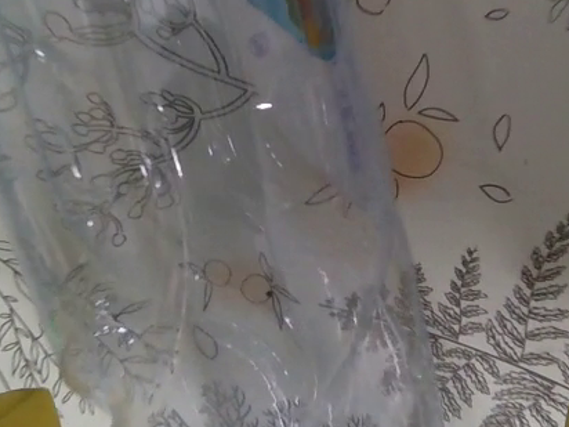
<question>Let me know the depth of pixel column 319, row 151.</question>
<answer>About 0.108 m.</answer>
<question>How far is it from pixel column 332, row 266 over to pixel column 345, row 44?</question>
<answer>About 0.045 m.</answer>
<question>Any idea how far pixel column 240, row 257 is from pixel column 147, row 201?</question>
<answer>About 0.023 m.</answer>
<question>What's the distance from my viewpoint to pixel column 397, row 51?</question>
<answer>About 0.103 m.</answer>
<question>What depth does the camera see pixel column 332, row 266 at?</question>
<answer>About 0.114 m.</answer>
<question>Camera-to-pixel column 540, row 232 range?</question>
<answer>About 0.109 m.</answer>
